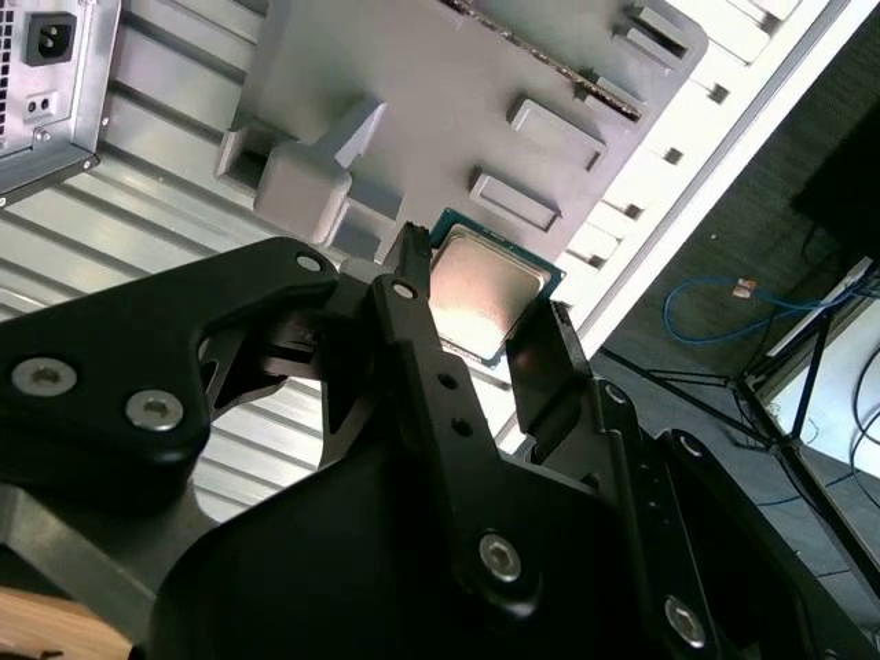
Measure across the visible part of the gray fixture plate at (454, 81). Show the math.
Real span ≈ 22.3 cm
Edges: (259, 44), (641, 139)
Span in the image = √((641 - 259)² + (139 - 44)²) = 394 px
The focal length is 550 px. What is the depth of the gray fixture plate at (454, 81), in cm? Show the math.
Distance = focal length × real span / span in the image = 550 × 22.3 / 394 = 31.1 cm
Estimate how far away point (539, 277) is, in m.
0.147
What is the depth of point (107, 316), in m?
0.074
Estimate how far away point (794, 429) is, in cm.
108.0
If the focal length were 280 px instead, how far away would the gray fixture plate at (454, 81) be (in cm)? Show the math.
Distance = focal length × real span / span in the image = 280 × 22.3 / 394 = 15.8 cm
